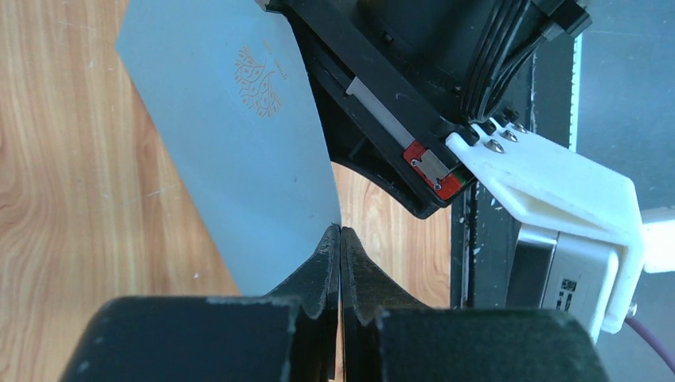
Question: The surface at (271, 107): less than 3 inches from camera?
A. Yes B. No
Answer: B.

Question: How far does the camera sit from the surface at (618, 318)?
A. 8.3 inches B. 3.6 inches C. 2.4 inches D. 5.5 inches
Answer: B.

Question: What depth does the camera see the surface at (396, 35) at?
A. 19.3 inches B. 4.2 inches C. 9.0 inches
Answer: B.

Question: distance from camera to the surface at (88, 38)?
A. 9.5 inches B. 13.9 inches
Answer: A.

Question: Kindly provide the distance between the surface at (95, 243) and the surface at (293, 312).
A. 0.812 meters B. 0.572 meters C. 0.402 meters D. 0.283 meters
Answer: D.

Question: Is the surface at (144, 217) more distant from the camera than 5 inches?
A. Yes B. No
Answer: A.

